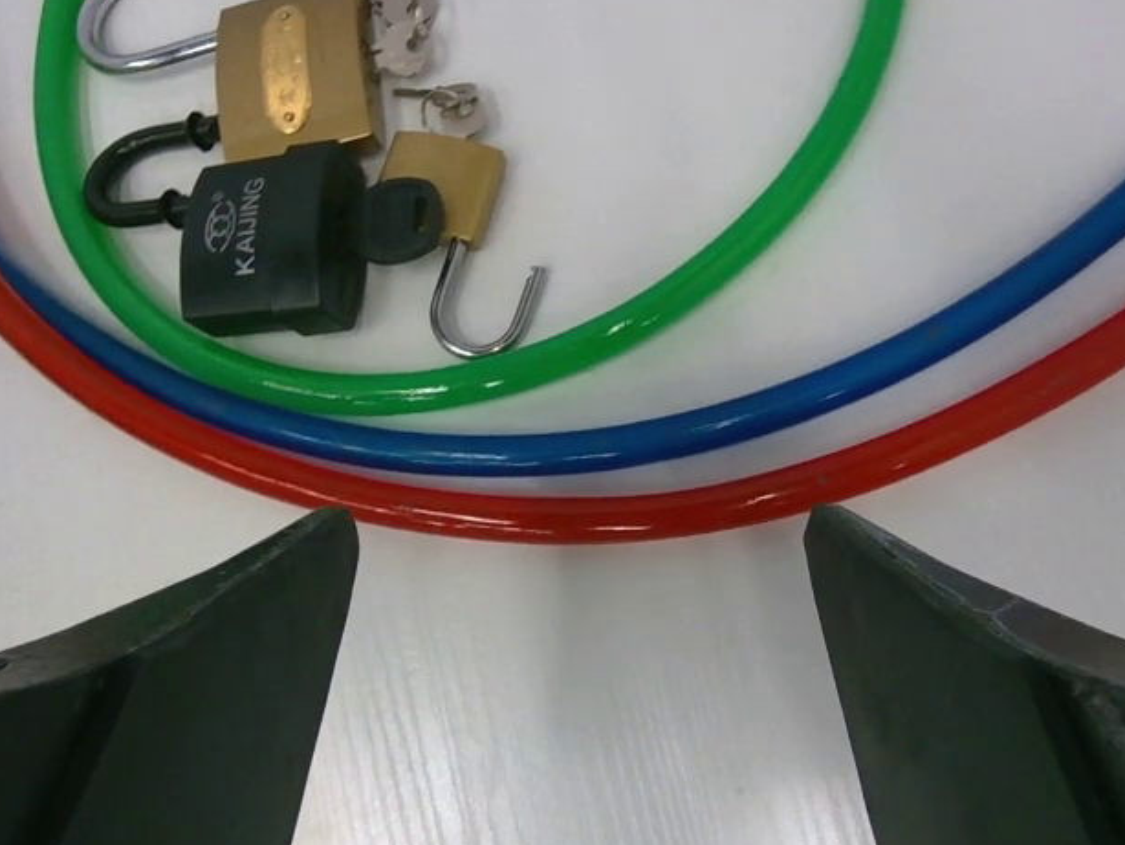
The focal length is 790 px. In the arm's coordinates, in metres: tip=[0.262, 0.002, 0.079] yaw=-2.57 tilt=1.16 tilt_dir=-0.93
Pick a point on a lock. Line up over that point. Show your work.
Lock: pixel (297, 81)
Going straight down, the gripper lands at: (624, 559)
Error right in the picture ≈ -0.100 m
Error up in the picture ≈ 0.153 m
Picture right, in the arm's axes = (cos(yaw), sin(yaw)) = (cos(-2.57), sin(-2.57)) = (-0.841, -0.541)
Picture up, in the arm's axes = (-sin(yaw), cos(yaw)) = (0.541, -0.841)
Move = error right * picture right + error up * picture up = -0.100 * (-0.841, -0.541) + 0.153 * (0.541, -0.841) = (0.167, -0.075) m
Target = tip + move = (0.262, 0.002) + (0.167, -0.075) = (0.429, -0.073) m
Distance to move = sqrt(0.167^2 + (-0.075)^2) = 0.183 m
Lined up before the move (within 0.02 m)? 0.183 >= 0.02, so no
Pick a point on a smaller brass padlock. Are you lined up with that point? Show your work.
Smaller brass padlock: pixel (458, 164)
Going straight down, the gripper lands at: (624, 559)
Error right in the picture ≈ -0.047 m
Error up in the picture ≈ 0.119 m
Picture right, in the arm's axes = (cos(yaw), sin(yaw)) = (cos(-2.57), sin(-2.57)) = (-0.841, -0.541)
Picture up, in the arm's axes = (-sin(yaw), cos(yaw)) = (0.541, -0.841)
Move = error right * picture right + error up * picture up = -0.047 * (-0.841, -0.541) + 0.119 * (0.541, -0.841) = (0.104, -0.075) m
Target = tip + move = (0.262, 0.002) + (0.104, -0.075) = (0.366, -0.073) m
Distance to move = sqrt(0.104^2 + (-0.075)^2) = 0.128 m
Lined up (within 0.02 m)? 0.128 >= 0.02, so no
